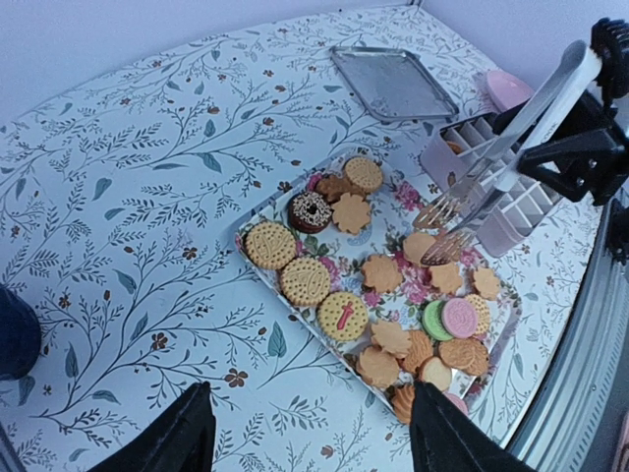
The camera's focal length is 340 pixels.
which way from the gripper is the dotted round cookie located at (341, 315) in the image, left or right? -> right
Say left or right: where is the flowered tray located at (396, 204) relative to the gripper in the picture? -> right
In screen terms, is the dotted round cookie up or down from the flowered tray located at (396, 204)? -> down
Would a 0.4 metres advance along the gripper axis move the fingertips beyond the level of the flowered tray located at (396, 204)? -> yep
